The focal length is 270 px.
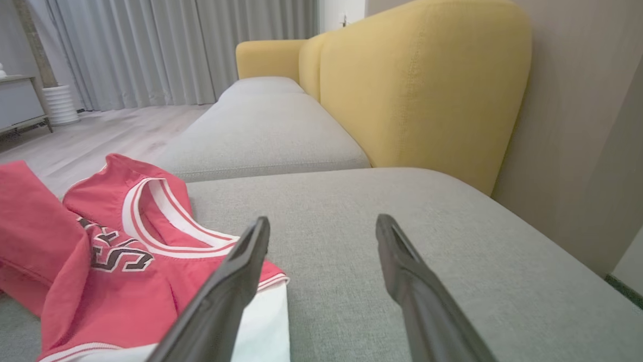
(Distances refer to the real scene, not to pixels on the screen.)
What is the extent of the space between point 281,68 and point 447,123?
94.33 inches

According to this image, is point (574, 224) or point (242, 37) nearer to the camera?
point (574, 224)

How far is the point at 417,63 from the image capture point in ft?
1.850

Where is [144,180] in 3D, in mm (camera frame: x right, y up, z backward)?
(-207, 0, -310)

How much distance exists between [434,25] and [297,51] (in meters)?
2.340

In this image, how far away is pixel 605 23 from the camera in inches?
17.75

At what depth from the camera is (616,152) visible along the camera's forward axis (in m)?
0.471

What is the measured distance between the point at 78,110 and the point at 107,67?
26.53 inches

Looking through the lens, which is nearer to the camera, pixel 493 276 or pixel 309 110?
pixel 493 276

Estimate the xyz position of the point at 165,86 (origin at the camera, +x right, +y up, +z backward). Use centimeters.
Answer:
(-196.4, 118.8, -343.2)

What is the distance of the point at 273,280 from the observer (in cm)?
20.8

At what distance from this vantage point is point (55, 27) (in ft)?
9.831

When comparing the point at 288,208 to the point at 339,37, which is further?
the point at 339,37

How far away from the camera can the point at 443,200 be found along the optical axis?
15.14 inches

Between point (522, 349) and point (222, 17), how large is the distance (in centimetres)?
389.9

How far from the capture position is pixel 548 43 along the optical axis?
22.00 inches

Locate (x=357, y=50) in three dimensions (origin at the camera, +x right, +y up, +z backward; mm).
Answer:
(110, 400, -857)

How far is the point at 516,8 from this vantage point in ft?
1.794

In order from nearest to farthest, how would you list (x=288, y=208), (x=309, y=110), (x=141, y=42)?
(x=288, y=208) < (x=309, y=110) < (x=141, y=42)

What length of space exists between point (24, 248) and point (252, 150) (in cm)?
47.7

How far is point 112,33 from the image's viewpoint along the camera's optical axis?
3132 mm

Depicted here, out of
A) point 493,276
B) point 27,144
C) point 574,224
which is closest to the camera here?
point 493,276

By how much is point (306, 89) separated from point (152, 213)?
1.935 meters
